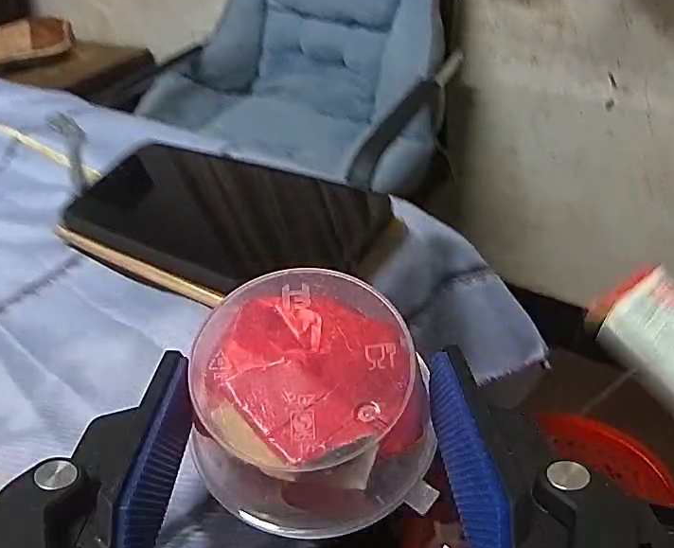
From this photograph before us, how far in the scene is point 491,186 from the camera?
103.7 centimetres

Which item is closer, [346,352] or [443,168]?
[346,352]

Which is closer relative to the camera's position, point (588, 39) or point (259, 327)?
point (259, 327)

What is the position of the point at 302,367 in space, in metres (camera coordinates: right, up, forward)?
(-0.007, -0.018, 0.111)

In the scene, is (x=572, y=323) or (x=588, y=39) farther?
(x=572, y=323)

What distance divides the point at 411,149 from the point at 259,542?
0.67 metres

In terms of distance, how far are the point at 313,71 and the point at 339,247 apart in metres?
0.82

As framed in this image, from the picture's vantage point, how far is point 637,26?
733mm

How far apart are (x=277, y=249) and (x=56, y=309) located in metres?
0.11

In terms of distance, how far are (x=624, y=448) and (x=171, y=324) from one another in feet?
1.09

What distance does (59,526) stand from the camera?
6.8 centimetres

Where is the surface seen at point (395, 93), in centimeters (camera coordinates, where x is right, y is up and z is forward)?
(9.0, 27.4, 85.5)

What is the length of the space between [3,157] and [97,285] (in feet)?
0.59

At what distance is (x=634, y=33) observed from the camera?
744 millimetres

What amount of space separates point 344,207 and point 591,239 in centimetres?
86.7

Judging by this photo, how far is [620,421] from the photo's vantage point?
93.3 centimetres

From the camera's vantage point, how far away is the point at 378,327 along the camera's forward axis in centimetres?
12.0

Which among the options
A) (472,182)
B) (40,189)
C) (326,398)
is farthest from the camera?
(472,182)

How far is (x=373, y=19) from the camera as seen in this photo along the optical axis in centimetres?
85.5

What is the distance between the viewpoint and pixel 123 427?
9.1 cm

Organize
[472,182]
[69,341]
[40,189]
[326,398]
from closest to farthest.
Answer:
1. [326,398]
2. [69,341]
3. [40,189]
4. [472,182]

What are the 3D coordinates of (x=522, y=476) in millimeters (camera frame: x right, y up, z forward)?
(28, -31, 81)

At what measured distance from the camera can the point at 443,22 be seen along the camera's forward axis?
0.83m
